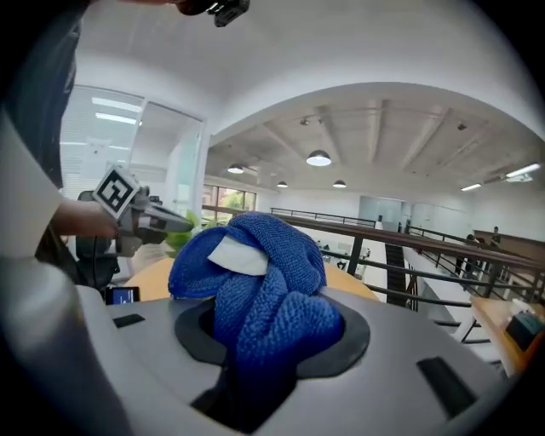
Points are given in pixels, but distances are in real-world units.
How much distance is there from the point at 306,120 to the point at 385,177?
5046 mm

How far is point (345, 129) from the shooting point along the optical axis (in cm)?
319.8

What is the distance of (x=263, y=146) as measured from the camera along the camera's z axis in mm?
4661

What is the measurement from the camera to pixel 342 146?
4.17m

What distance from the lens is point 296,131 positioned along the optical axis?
3.64m

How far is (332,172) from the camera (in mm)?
5930

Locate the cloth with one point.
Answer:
(260, 285)

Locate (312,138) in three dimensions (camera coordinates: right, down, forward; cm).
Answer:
(135.5, -277.0, 392.3)

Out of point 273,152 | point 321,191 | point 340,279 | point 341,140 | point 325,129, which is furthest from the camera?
point 321,191

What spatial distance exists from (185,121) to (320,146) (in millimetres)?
4479

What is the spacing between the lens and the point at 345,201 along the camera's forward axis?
5795 mm

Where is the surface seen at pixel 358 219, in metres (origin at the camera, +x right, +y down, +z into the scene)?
(3.976, 0.030, 5.440)

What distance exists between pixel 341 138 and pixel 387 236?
14.619 feet

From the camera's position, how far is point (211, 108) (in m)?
1.62

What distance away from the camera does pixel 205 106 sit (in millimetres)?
1539

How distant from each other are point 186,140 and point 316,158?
245.5 centimetres

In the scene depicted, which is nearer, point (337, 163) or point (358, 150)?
point (358, 150)

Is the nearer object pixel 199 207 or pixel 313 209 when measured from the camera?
pixel 199 207
